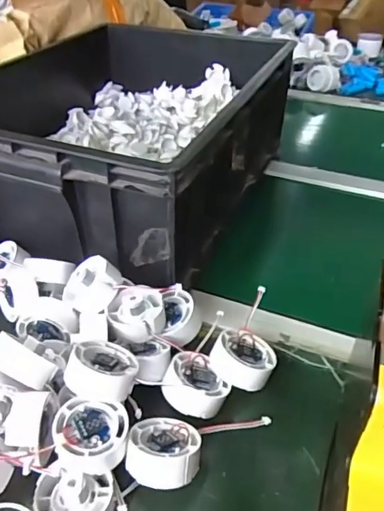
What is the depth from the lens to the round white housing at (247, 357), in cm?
42.5
